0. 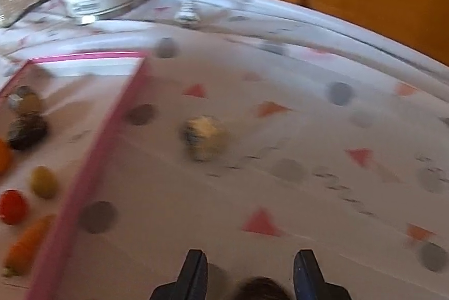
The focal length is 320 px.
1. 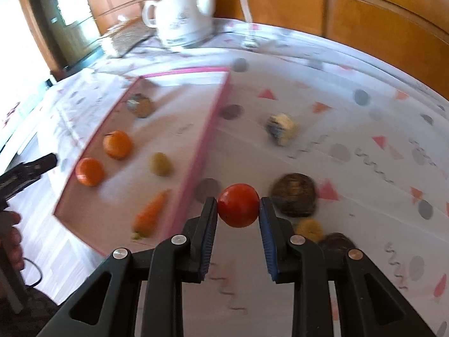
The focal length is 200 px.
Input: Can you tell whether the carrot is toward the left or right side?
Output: left
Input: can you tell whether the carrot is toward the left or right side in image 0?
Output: left
